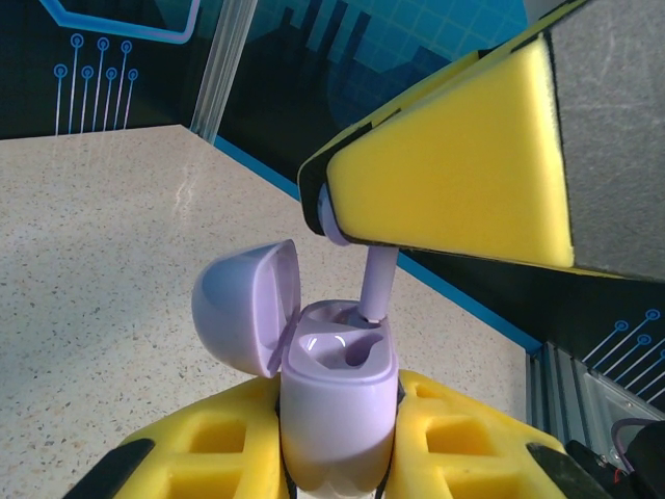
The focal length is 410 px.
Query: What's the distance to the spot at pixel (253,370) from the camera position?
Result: 7.2 cm
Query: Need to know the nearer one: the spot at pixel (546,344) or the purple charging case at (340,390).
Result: The purple charging case at (340,390)
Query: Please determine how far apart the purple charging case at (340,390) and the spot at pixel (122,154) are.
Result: 61.7 cm
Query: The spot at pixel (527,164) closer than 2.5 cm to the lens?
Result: No
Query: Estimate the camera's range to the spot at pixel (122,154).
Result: 57.5 cm
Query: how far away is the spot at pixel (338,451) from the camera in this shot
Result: 6.3 cm
